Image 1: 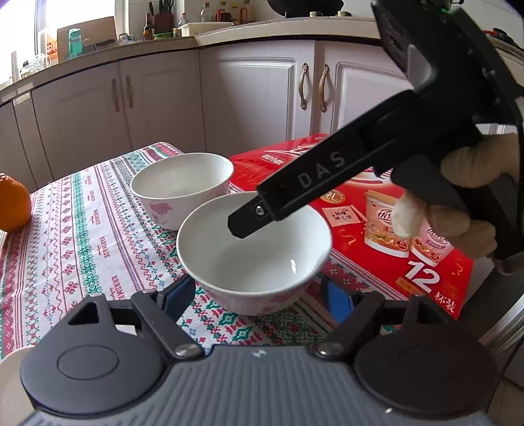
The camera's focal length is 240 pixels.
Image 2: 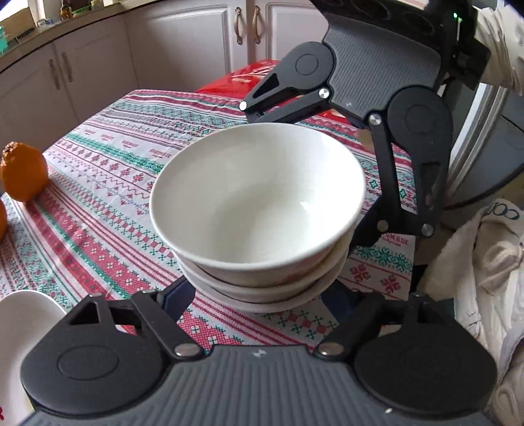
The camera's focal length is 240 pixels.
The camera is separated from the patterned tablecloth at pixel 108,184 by 259 millimetres.
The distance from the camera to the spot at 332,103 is 139 millimetres.
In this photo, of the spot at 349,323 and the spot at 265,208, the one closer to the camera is the spot at 349,323.
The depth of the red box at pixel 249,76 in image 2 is 504 millimetres.
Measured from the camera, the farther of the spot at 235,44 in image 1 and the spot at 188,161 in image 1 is the spot at 235,44 in image 1.
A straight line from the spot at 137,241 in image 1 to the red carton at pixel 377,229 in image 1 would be 279 millimetres long.
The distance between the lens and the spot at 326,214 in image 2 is 144 millimetres.
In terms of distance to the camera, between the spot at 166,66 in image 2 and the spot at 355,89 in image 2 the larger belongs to the spot at 166,66 in image 2.
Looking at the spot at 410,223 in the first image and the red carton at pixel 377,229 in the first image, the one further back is the red carton at pixel 377,229 in the first image.
